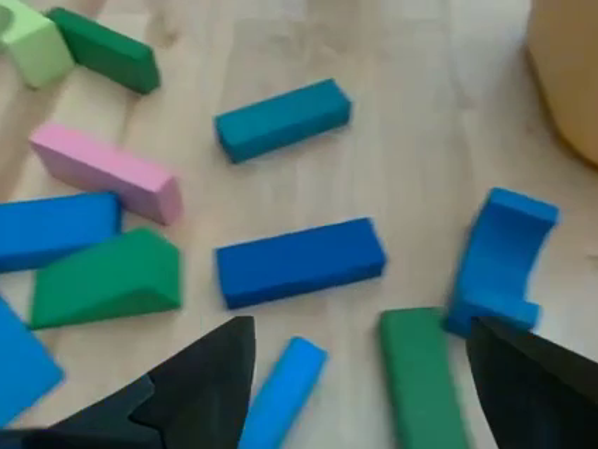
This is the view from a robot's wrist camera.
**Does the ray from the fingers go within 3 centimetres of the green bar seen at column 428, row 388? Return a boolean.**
false

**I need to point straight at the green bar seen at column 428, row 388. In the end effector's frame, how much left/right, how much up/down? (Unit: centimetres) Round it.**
3 centimetres right, 5 centimetres down

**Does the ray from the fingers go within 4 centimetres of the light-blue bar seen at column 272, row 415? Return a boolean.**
false

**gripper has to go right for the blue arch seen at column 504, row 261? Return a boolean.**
true

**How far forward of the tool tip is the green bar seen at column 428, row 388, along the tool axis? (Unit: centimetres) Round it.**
4 centimetres

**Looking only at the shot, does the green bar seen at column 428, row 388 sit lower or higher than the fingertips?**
lower

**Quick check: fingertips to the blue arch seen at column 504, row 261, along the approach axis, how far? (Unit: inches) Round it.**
3 inches

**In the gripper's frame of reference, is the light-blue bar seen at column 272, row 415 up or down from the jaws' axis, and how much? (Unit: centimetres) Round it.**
5 centimetres down

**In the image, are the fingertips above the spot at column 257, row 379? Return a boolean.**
true

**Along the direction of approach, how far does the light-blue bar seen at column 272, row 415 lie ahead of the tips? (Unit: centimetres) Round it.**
3 centimetres

